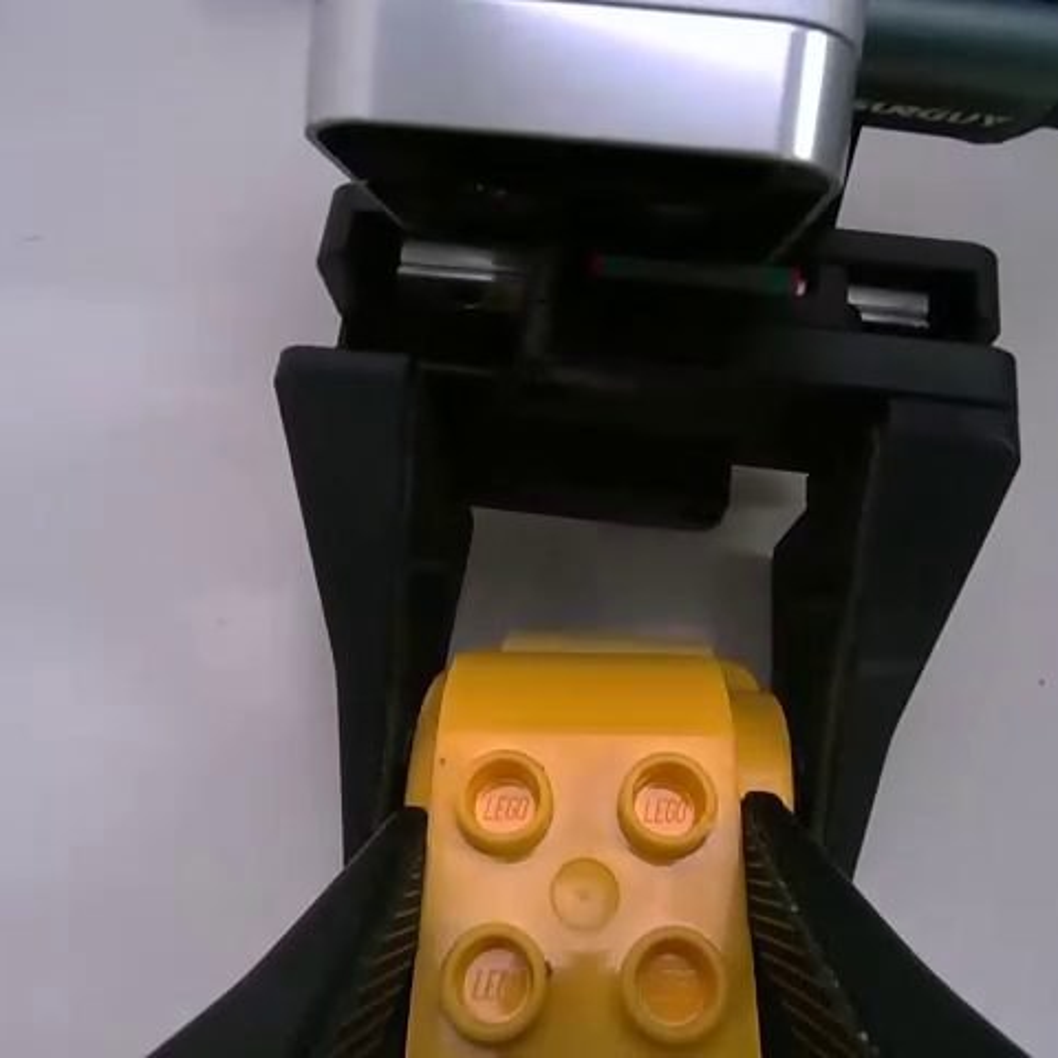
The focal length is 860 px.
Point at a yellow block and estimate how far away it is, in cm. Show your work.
Position in the image: (585, 849)
Edges: (425, 845), (743, 848)
Span in the image = sqrt((743 - 425)**2 + (848 - 845)**2) = 318 px
Real span ~ 3.1 cm
Distance from the camera = focal length * real span / span in the image = 860 * 3.1 / 318 = 8.4 cm
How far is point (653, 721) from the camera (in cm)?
9.1
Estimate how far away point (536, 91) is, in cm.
6.2
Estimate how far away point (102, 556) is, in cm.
18.2
